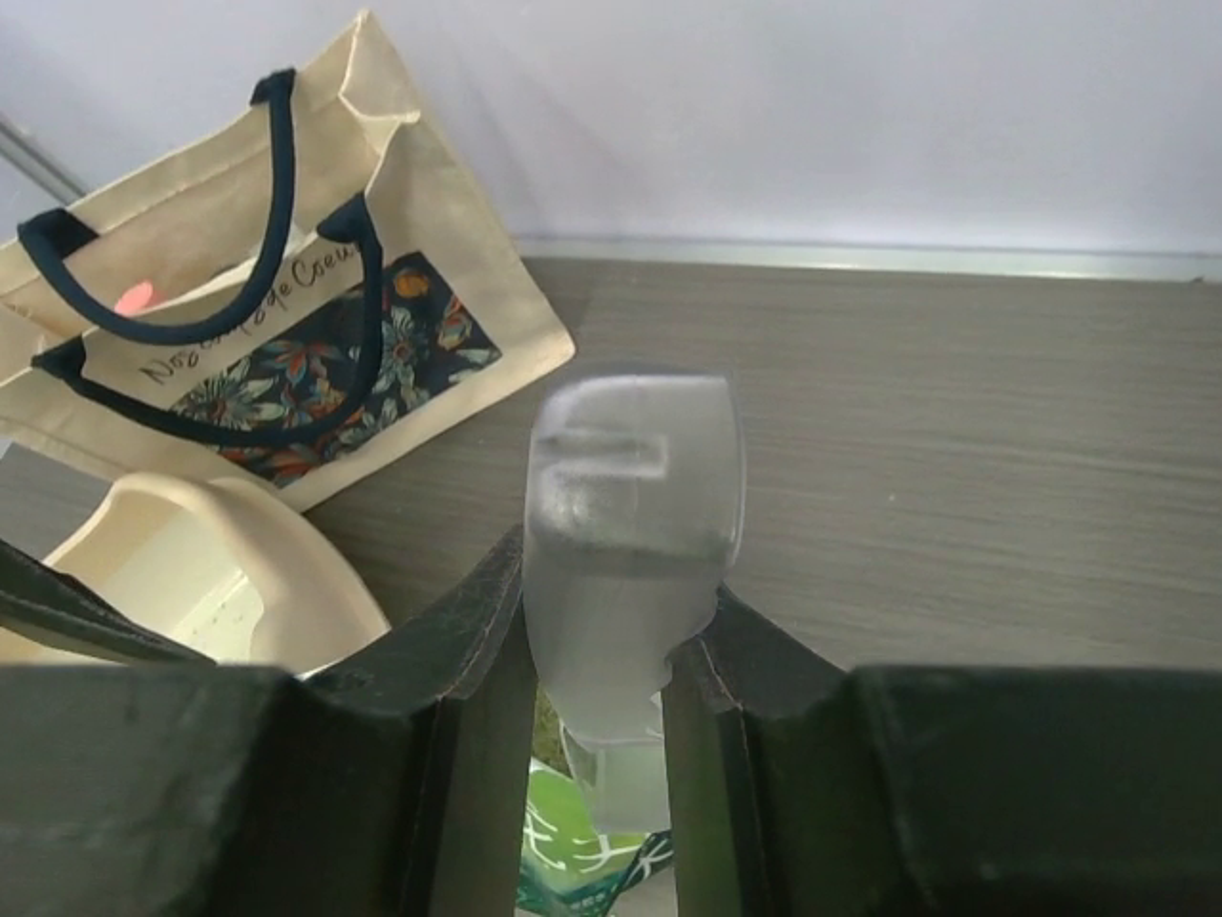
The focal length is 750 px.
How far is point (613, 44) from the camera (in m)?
0.522
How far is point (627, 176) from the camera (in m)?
0.633
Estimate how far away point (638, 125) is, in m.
0.581
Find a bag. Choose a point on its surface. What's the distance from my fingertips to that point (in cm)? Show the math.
Where the fingertips would meet: pixel (599, 548), depth ≈ 14.9 cm
Bag: pixel (298, 363), depth ≈ 55.2 cm
Forward = object depth - fingertip depth = 55.2 - 14.9 = 40.3 cm
Right of the fingertips ≈ -23.1 cm
Down from the fingertips ≈ -8.8 cm
Distance = √(forward² + right² + down²) = √(40.3² + (-23.1)² + (-8.8)²) = 47.3 cm
